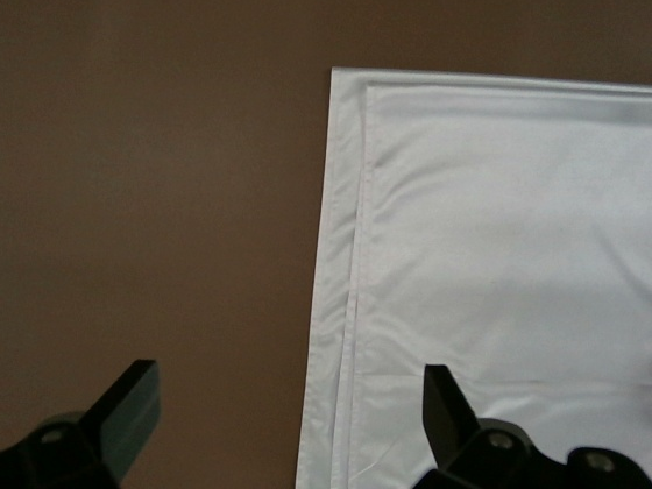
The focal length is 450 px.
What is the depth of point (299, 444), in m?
0.563
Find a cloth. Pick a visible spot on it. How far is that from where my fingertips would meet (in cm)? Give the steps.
Where the fingertips would meet: at (292, 385), depth: about 16.4 cm
Cloth: at (361, 433), depth: about 55.7 cm
Ahead = object depth - fingertip depth = 55.7 - 16.4 = 39.3 cm
Right of the fingertips: about 6.1 cm
Down from the fingertips: about 20.9 cm
Distance = sqrt(ahead^2 + right^2 + down^2) = sqrt(39.3^2 + 6.1^2 + 20.9^2) = 44.9 cm
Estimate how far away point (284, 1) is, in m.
0.541
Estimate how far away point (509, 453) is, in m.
0.099
